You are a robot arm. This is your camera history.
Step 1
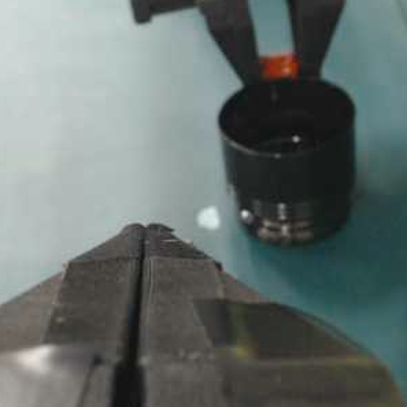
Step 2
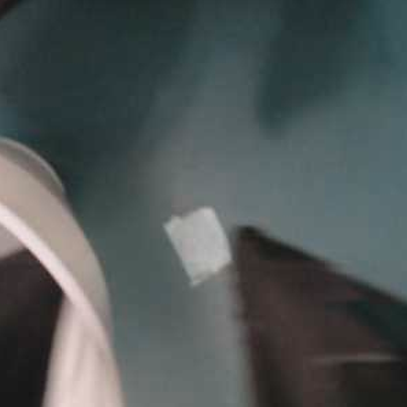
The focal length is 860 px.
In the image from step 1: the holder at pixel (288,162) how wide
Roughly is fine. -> 67 millimeters.
